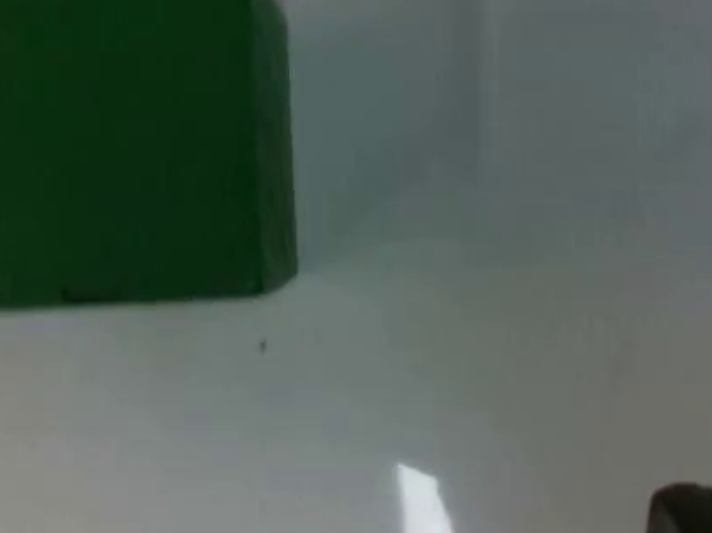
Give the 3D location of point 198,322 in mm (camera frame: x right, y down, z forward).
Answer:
(-32, 11, 212)

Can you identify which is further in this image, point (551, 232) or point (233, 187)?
point (551, 232)

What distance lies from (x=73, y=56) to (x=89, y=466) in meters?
0.09

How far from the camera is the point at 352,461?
8.28 inches

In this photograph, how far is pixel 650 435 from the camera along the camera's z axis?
206 millimetres

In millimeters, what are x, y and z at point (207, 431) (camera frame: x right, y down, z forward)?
(-30, 34, 212)

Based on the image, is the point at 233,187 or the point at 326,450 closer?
the point at 233,187

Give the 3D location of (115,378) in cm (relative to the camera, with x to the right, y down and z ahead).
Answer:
(-4.9, 2.3, 21.3)

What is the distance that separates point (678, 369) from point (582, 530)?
3.6 cm

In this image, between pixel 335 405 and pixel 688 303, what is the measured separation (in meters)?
0.07

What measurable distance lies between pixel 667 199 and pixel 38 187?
11.7 centimetres

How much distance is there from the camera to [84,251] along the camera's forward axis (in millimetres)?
164

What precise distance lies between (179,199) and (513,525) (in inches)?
3.77

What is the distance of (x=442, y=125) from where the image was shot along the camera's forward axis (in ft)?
0.68

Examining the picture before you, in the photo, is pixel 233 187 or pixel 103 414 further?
pixel 103 414

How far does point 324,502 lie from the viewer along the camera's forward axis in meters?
0.21

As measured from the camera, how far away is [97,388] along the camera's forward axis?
8.42 inches

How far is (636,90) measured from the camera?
0.676 feet

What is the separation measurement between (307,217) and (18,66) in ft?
0.22

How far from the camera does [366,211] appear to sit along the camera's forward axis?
21.0 cm

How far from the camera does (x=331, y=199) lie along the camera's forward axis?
210 millimetres
